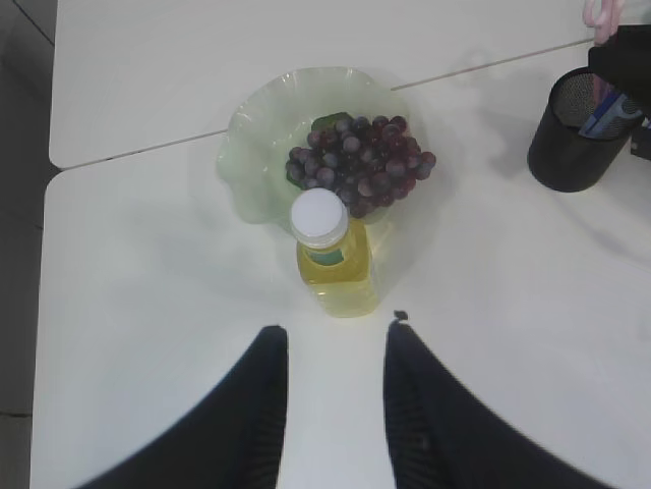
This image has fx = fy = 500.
With the gripper as reference, the grape at (362,163) sits to the right.
The grape at (362,163) appears at a camera distance of 51.4 cm.
